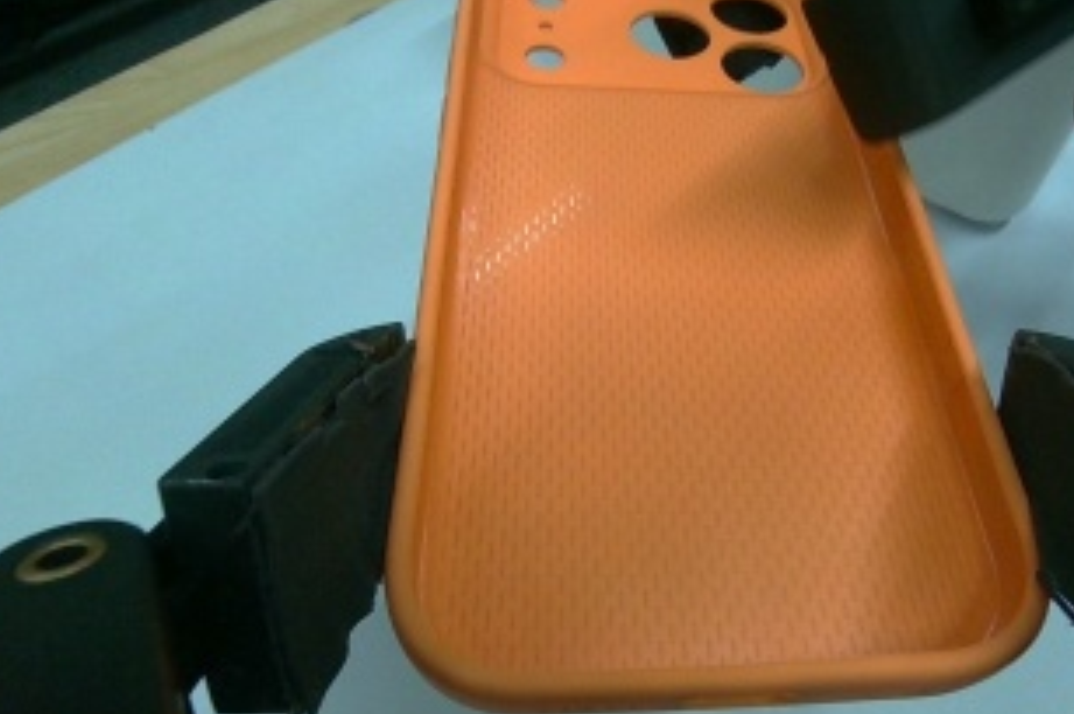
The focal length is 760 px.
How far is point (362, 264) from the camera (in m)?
0.31
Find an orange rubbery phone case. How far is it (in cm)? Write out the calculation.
Pixel: (711, 516)
Edge pixels: (421, 320), (960, 320)
Apparent size = 960 - 421 = 539 px
True size ≈ 7.1 cm
Distance from the camera = focal length × true size / apparent size = 760 × 7.1 / 539 = 10.0 cm
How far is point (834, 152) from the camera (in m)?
0.14
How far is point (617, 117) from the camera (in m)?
0.14
